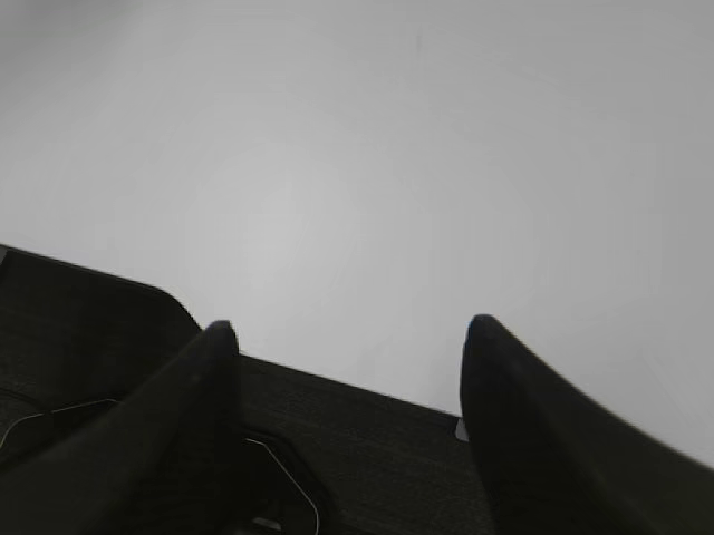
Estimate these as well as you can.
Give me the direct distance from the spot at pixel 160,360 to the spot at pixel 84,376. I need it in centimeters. A string stretched from the spot at pixel 160,360 to the spot at pixel 84,376 would measure 14.1 cm.
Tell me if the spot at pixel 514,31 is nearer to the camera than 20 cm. No
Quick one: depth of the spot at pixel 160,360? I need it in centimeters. Seen from the camera, the spot at pixel 160,360 lies at a depth of 102.9 cm.
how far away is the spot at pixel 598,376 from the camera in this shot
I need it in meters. Seen from the camera, the spot at pixel 598,376 lies at a depth of 0.304 m.
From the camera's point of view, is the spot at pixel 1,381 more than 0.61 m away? Yes
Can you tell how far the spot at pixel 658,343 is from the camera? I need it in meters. The camera is separated from the spot at pixel 658,343 by 0.309 m.
